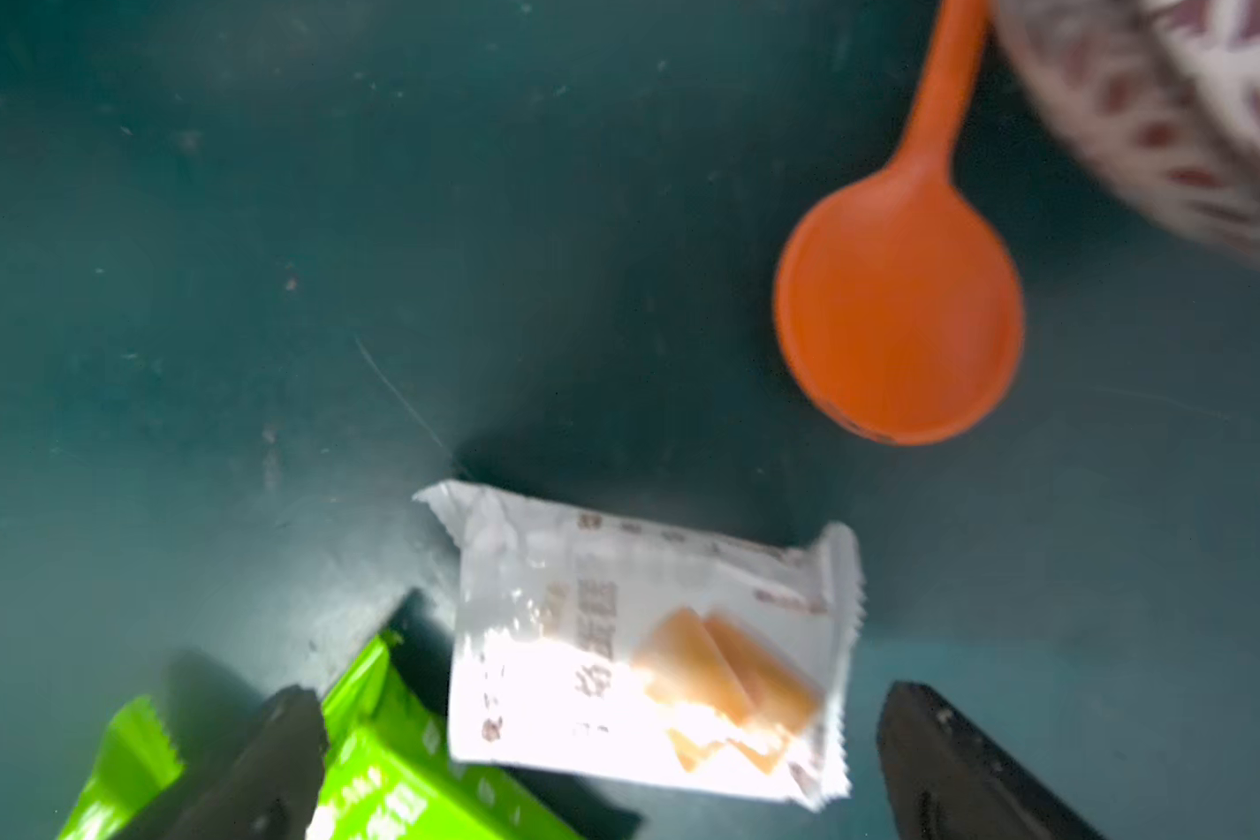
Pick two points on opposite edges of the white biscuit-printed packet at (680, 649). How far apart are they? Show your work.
Real span ~ 7.4 cm
Opposite edges: (456, 625), (848, 668)
Apparent span = sqrt((848 - 456)**2 + (668 - 625)**2) = 394 px
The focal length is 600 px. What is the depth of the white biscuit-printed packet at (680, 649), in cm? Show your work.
Depth = focal length * real span / apparent span = 600 * 7.4 / 394 = 11.3 cm
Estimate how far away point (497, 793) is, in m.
0.121
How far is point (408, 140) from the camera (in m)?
0.122
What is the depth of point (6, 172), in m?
0.127
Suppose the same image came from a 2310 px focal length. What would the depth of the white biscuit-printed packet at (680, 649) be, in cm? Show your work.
Depth = focal length * real span / apparent span = 2310 * 7.4 / 394 = 43.4 cm
